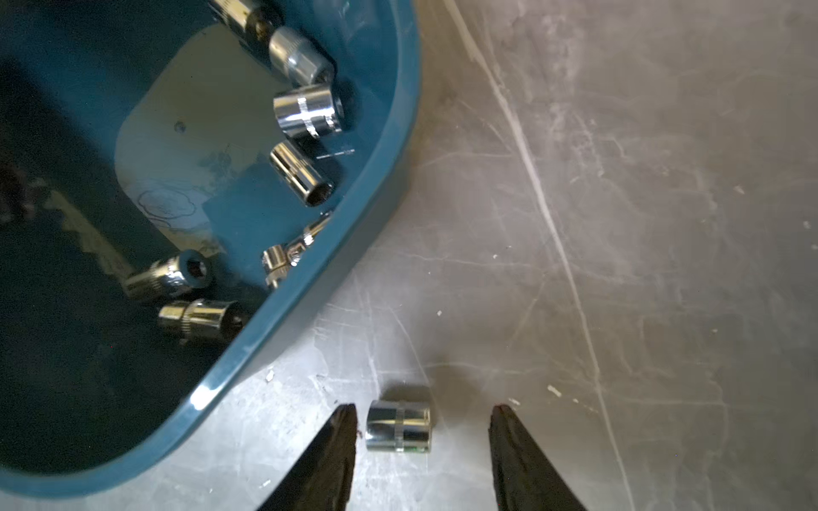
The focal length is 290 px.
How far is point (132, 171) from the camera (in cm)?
14.5
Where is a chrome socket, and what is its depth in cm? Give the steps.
Pixel: (308, 109)
Edge pixels: (277, 122), (341, 103)
Span in pixels = √((341 − 277)² + (122 − 103)²) = 67 px
Actual span ≈ 2.9 cm
Depth = focal length × actual span / span in pixels = 290 × 2.9 / 67 = 12.6 cm
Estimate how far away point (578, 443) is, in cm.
12.3
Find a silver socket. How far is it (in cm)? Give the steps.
Pixel: (174, 275)
Edge pixels: (161, 260), (173, 297)
Span in pixels = √((173 − 161)² + (297 − 260)²) = 39 px
Actual span ≈ 1.6 cm
Depth = focal length × actual span / span in pixels = 290 × 1.6 / 39 = 11.9 cm
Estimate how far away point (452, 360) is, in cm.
12.9
